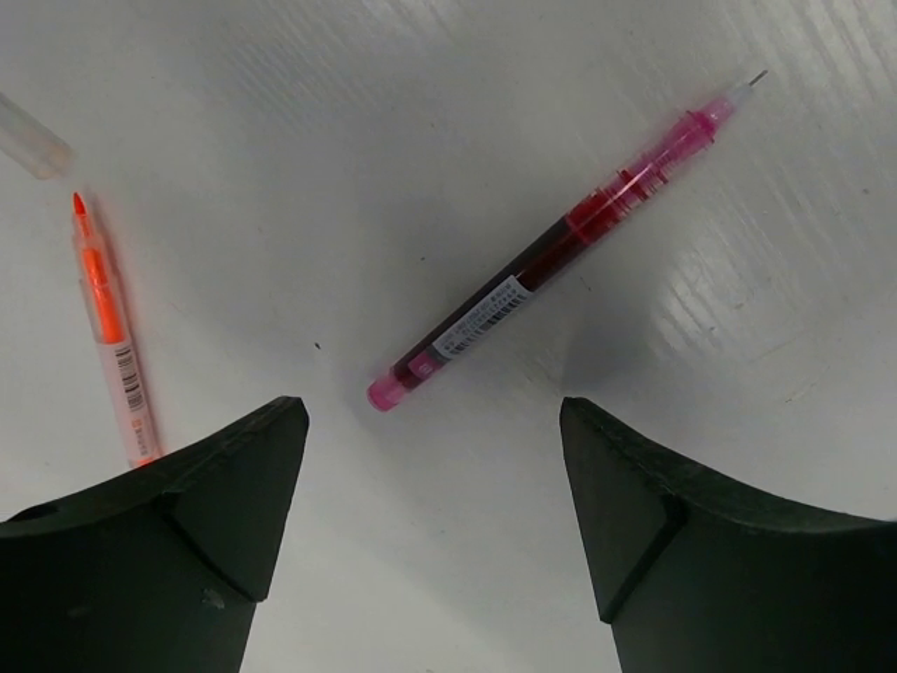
Question: Give the true size of the red pen at pixel x=634, y=185 along its longest axis. (in inches)
Answer: approximately 5.0 inches

Question: Camera distance of the orange-pink pen at pixel x=101, y=286 in inches?
Answer: approximately 6.3 inches

